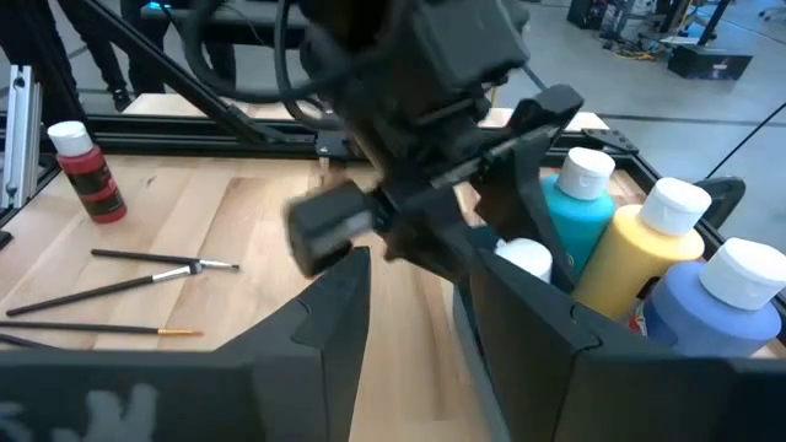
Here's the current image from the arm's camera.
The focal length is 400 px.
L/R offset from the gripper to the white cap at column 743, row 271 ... 15 cm right
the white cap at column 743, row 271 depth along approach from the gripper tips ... 6 cm
